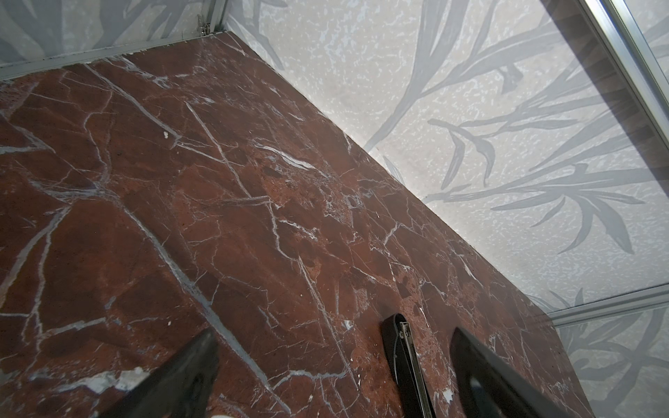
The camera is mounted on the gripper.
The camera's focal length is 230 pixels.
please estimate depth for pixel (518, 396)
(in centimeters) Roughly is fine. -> 6 cm
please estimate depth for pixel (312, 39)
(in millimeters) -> 458 mm
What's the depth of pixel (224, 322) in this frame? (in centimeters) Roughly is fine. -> 20 cm
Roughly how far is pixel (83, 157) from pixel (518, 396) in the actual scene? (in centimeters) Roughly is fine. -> 30 cm
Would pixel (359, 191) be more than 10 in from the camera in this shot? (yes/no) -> yes
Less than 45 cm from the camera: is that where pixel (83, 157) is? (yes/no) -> yes
